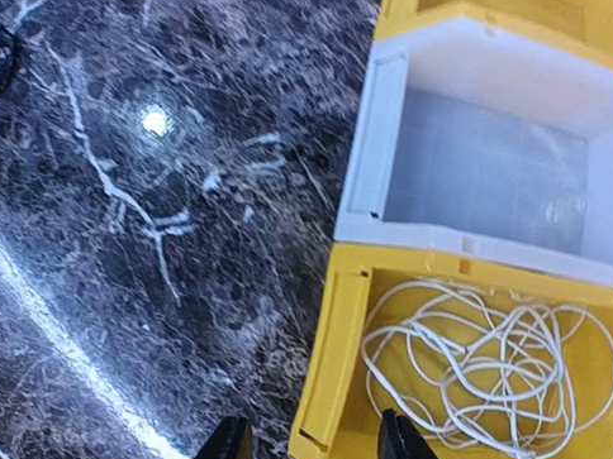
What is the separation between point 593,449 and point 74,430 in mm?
319

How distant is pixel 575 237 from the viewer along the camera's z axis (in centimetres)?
25.6

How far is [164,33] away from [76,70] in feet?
0.23

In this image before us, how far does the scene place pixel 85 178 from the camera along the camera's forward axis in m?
0.27

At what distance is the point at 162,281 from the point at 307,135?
0.13 meters

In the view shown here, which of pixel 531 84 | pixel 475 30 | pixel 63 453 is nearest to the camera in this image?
pixel 475 30

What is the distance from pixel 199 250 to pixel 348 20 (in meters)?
0.18

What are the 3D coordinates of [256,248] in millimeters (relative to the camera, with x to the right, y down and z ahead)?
(-30, 11, 260)

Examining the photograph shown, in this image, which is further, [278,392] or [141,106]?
[141,106]

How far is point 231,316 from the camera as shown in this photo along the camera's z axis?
0.26m

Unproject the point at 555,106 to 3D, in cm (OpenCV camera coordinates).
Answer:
(15.7, -7.7, 23.6)

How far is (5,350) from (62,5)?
27.0cm

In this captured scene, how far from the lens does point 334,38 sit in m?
0.28

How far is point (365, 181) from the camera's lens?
224 millimetres

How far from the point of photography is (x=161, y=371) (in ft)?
0.82

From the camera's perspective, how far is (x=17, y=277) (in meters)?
0.26

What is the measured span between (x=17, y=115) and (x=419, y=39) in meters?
0.29

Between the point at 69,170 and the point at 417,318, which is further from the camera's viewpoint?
the point at 69,170

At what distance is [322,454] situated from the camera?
0.655ft

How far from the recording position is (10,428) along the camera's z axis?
24.4 cm

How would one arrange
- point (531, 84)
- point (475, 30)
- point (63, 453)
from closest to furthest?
point (475, 30)
point (531, 84)
point (63, 453)

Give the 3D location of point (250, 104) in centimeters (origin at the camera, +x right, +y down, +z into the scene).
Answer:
(-3.6, -8.0, 27.0)
